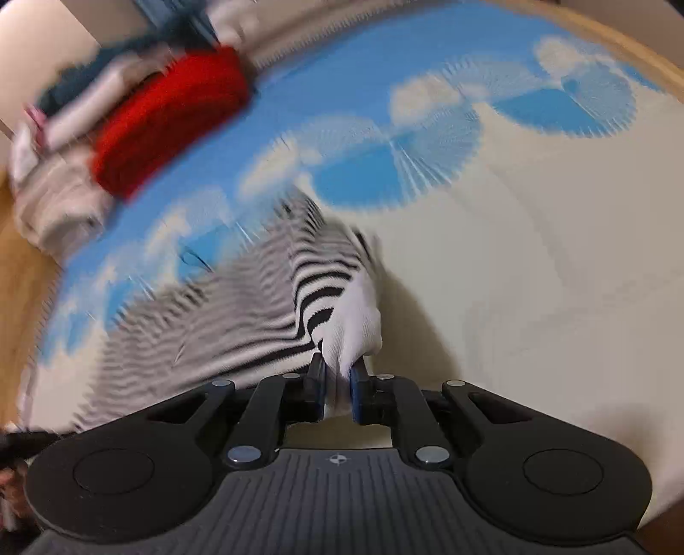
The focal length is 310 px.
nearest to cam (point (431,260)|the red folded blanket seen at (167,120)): point (431,260)
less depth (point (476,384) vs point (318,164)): point (476,384)
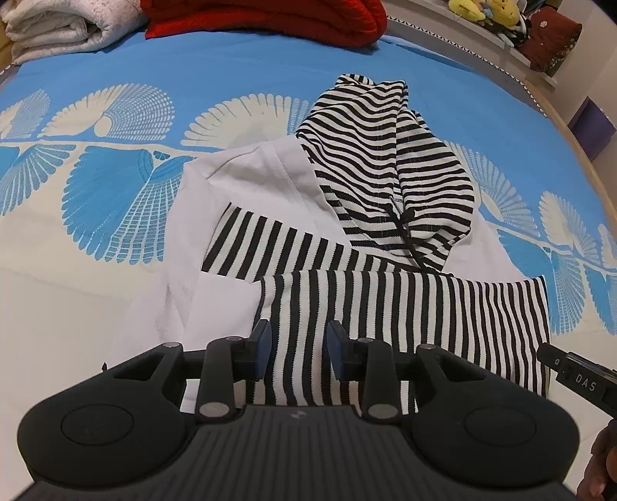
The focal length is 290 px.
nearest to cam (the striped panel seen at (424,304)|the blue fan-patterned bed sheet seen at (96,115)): the striped panel
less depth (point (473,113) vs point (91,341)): point (91,341)
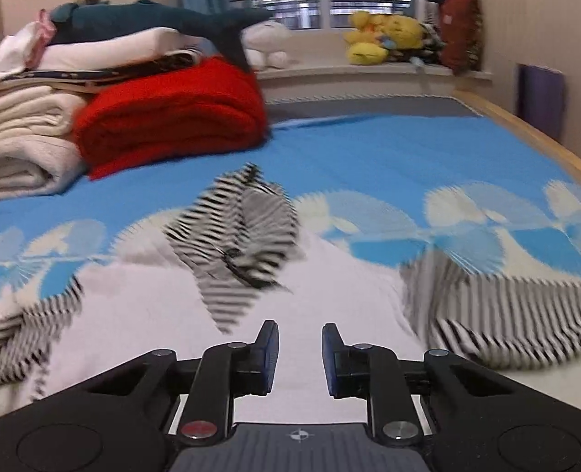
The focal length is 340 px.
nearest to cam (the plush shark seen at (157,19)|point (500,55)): the plush shark seen at (157,19)
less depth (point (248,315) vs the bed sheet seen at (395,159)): point (248,315)
